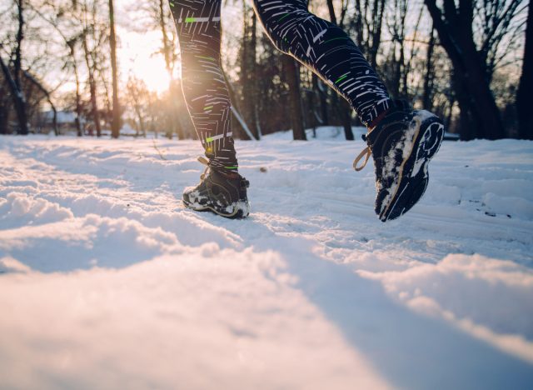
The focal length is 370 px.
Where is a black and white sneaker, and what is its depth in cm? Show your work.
Position in the image: (401, 158)
Opposite edges: (385, 221), (414, 110)
Apparent span = √((414 - 385)² + (221 - 110)²) = 115 px
Real span ≈ 24.8 cm
Depth = focal length × real span / apparent span = 370 × 24.8 / 115 = 79.8 cm
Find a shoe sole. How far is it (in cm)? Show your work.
Position in the image: (415, 169)
Opposite edges: (392, 219), (437, 117)
Apparent span = √((437 - 392)² + (219 - 117)²) = 111 px
Real span ≈ 24.4 cm
Depth = focal length × real span / apparent span = 370 × 24.4 / 111 = 81.3 cm
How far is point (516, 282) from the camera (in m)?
0.529
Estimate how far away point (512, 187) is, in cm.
114.7
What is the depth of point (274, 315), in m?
0.501
